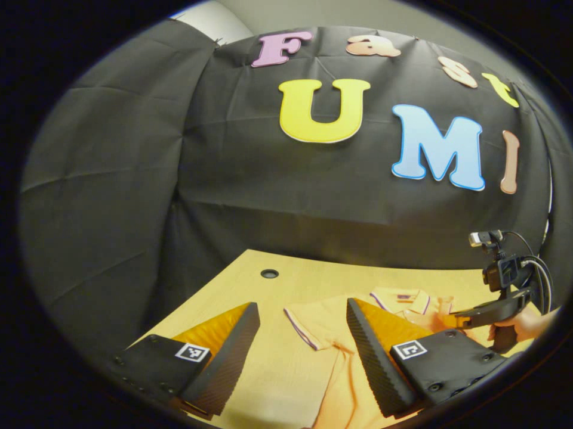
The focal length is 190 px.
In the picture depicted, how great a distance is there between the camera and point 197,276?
36.10 inches

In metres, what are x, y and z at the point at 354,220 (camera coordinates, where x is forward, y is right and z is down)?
(0.618, 0.232, 0.023)

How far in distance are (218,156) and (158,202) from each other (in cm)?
37.1

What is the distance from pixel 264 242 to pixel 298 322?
42.5 centimetres

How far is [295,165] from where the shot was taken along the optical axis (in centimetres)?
65.3

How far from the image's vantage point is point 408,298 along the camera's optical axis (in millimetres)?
401

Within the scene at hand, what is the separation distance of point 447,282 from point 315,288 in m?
0.49

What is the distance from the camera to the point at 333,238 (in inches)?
25.75

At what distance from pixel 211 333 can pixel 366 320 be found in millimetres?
99

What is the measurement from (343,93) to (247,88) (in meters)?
0.42

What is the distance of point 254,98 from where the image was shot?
662 millimetres

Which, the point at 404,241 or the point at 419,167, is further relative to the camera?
the point at 404,241

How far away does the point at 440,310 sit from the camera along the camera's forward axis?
0.31 meters

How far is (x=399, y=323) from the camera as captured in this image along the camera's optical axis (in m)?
0.09

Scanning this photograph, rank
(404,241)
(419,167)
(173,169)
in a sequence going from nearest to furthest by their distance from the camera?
(419,167), (404,241), (173,169)

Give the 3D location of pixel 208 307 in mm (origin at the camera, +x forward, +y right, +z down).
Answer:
(387, -196, 253)

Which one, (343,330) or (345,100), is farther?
(345,100)

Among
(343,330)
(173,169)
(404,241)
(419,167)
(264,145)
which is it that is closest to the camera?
(343,330)

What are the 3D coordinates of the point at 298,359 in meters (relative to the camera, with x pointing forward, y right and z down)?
(0.251, 0.015, 0.301)

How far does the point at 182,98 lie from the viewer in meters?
0.71

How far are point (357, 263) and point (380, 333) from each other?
617 millimetres

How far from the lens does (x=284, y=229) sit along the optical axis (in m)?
0.70

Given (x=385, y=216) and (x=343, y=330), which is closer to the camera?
(x=343, y=330)
